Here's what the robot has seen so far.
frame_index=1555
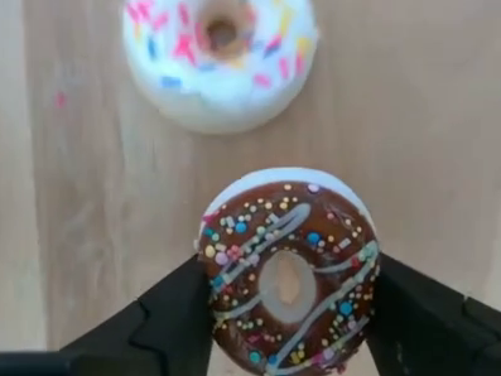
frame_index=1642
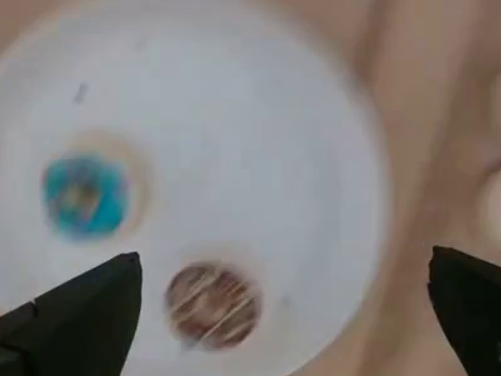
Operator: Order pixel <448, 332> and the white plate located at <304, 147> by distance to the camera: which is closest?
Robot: Pixel <448, 332>.
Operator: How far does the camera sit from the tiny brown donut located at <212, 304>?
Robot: Approximately 208 mm.
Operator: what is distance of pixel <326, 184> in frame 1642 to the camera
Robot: Approximately 194 mm.
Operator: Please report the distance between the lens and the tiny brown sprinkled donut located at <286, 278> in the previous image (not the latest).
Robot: Approximately 87 mm.
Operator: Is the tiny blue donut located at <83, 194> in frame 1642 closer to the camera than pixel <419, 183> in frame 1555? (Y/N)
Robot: N.
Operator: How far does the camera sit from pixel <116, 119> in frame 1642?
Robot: Approximately 192 mm.
